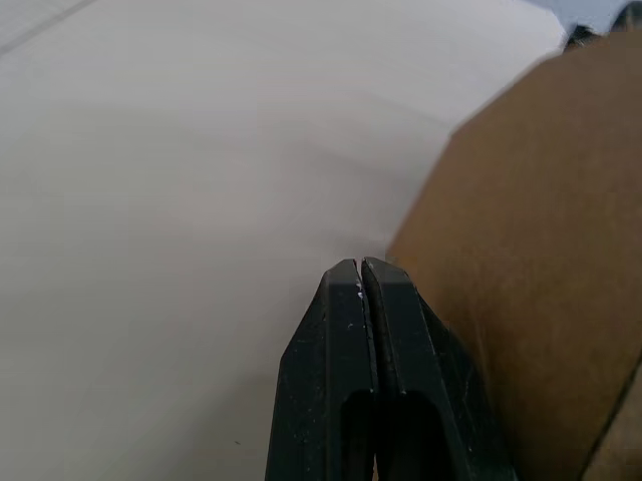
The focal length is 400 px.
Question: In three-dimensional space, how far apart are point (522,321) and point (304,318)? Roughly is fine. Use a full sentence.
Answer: The segment joining point (522,321) and point (304,318) has a length of 38mm.

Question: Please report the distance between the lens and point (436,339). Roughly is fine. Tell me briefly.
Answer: The image puts point (436,339) at a depth of 65mm.

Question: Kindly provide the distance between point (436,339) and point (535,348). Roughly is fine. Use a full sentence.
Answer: The direct distance between point (436,339) and point (535,348) works out to 16mm.

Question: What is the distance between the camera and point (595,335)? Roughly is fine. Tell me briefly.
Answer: Measured from the camera, point (595,335) is 55mm away.

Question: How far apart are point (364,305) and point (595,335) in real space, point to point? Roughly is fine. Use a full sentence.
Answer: In the real scene, point (364,305) and point (595,335) are separated by 35mm, point to point.

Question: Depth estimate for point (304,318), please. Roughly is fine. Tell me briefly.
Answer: Along the camera's viewing axis, point (304,318) is 72mm out.

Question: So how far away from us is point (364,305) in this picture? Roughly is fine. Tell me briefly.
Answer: The estimated depth of point (364,305) from the camera is 71mm.

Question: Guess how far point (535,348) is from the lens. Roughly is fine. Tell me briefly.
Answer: In camera coordinates, point (535,348) has a depth of 63mm.

